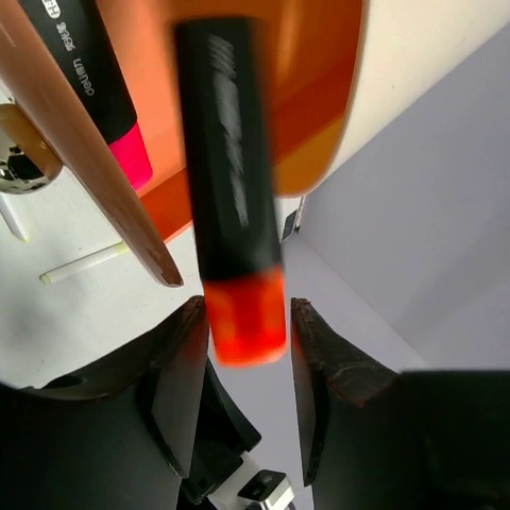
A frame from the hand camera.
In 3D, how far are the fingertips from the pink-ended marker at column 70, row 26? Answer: ~100 mm
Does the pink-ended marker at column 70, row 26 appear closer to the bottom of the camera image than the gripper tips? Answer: no
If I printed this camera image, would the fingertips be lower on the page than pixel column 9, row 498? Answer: no
